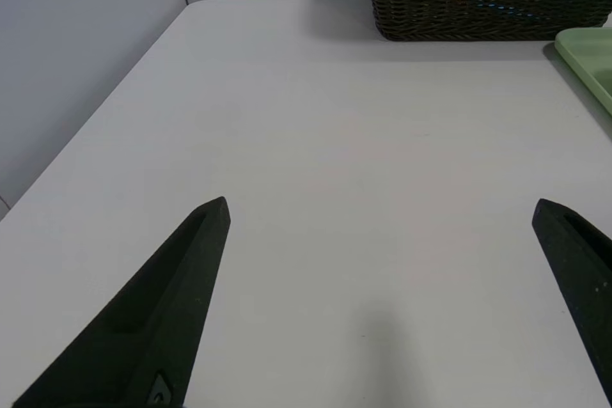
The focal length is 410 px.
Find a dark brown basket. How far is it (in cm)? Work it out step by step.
Position in the image: (421, 14)
Endpoints: (375, 14), (608, 14)
Size in the image = 608 - 375 = 233 px
Actual size ~ 23.6 cm
Distance from the camera = focal length * actual size / size in the image = 410 * 23.6 / 233 = 41.5 cm
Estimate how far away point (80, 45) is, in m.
0.359
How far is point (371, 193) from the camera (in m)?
0.268
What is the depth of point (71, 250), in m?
0.240
